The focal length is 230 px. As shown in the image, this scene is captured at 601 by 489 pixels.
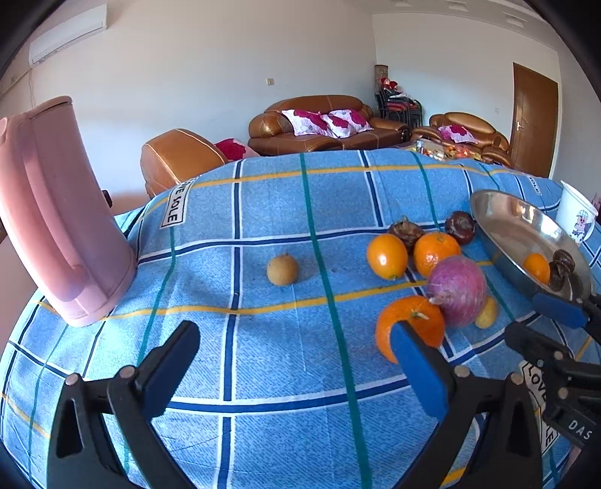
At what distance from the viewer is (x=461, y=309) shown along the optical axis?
121mm

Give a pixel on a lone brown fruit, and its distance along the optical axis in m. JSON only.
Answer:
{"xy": [283, 269], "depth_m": 0.190}

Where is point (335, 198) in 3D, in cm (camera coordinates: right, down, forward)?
(4.7, -6.7, 25.0)

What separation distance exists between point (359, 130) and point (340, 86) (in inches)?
45.13

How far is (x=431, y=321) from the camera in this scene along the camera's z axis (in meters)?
0.12

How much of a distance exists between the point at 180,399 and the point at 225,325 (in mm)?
67

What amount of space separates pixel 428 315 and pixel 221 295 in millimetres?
166

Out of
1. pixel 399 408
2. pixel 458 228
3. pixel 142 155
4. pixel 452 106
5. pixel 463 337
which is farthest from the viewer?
pixel 452 106

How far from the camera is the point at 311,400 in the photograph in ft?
0.40

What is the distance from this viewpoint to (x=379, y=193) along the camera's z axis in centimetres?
25.1

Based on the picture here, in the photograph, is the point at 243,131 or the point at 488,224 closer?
the point at 488,224

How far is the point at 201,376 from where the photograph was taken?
134 millimetres

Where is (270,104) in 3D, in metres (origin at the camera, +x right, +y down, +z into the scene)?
(-0.278, -1.806, 2.269)

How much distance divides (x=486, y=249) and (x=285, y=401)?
0.816ft

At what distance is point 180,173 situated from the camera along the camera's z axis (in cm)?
91.7

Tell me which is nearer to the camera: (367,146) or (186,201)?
(186,201)

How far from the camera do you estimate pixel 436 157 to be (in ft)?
4.69

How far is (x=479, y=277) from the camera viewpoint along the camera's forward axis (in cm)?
12.2
